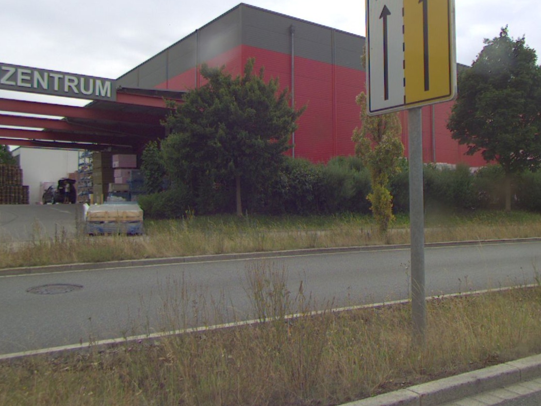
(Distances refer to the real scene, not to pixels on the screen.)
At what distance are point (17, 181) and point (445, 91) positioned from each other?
185ft

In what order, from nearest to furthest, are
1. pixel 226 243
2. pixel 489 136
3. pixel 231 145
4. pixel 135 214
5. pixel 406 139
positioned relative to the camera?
pixel 226 243, pixel 135 214, pixel 231 145, pixel 489 136, pixel 406 139

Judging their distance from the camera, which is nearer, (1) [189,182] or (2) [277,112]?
(2) [277,112]

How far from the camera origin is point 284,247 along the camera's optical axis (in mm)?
11290

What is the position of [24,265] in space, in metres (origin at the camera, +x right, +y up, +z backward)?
(-4.16, -1.01, -8.59)

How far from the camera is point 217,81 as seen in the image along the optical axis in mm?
19931

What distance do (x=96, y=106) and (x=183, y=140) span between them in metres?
11.7

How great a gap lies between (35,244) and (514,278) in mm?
8502

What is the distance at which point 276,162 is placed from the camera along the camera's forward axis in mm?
19983

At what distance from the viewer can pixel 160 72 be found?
37.3m

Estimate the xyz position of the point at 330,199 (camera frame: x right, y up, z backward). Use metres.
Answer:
(2.62, 0.16, -22.17)

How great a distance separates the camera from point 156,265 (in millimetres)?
9161

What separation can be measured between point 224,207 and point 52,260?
1324 centimetres

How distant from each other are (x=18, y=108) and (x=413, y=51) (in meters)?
26.3

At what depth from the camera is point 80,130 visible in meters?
38.6

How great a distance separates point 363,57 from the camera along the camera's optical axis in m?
5.53

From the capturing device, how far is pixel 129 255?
971 cm

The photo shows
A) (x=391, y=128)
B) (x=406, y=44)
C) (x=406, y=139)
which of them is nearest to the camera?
(x=406, y=44)

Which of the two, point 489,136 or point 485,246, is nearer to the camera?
point 485,246

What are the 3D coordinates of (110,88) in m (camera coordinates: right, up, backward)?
(-7.80, 5.32, -24.34)

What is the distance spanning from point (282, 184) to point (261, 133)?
9.42 ft

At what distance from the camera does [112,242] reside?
983 cm

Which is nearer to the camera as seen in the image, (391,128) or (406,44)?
(406,44)
